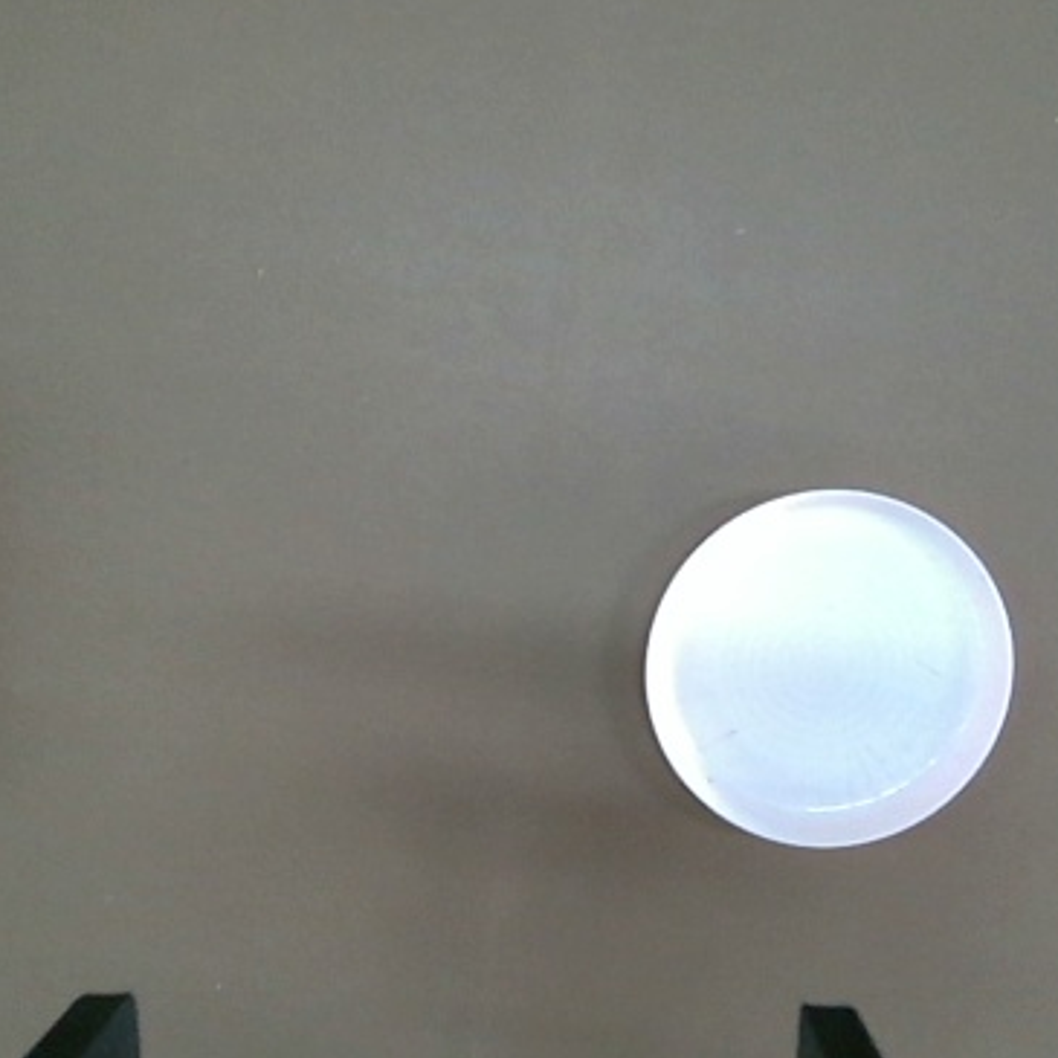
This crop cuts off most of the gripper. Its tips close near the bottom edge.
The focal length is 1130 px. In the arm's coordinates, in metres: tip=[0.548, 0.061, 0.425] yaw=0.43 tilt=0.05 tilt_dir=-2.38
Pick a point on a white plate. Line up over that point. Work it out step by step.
White plate: pixel (833, 665)
Going straight down, the gripper lands at: (566, 626)
Offset right in the image ≈ 0.137 m
Offset up in the image ≈ -0.019 m
Image right, in the arm's axes = (cos(yaw), sin(yaw)) = (cos(0.43), sin(0.43)) = (0.909, 0.417)
Image up, in the arm's axes = (-sin(yaw), cos(yaw)) = (-0.417, 0.909)
Move = offset right × image right + offset up × image up = 0.137 × (0.909, 0.417) + (-0.019) × (-0.417, 0.909) = (0.132, 0.040) m
New position = tip + move = (0.548, 0.061) + (0.132, 0.040) = (0.680, 0.101) m
Distance to move = √(0.132² + 0.040²) = 0.138 m
Lined up before moving (within 0.02 m)? 0.138 ≥ 0.02, so no
